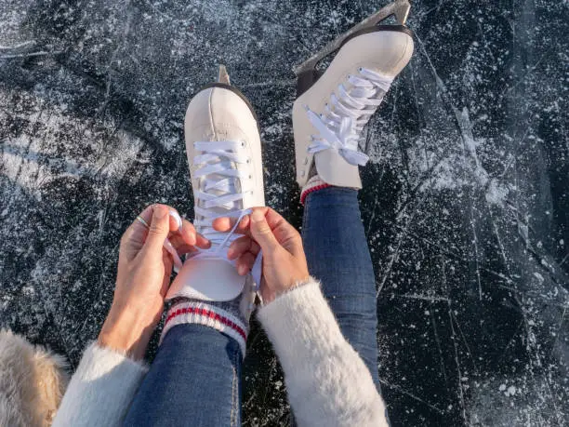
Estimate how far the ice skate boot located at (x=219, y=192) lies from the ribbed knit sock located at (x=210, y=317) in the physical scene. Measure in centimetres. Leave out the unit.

15.9

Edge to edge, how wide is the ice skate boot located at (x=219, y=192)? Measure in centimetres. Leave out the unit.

8.5

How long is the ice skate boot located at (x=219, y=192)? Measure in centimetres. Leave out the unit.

28.9

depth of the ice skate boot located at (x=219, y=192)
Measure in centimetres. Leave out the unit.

59.8

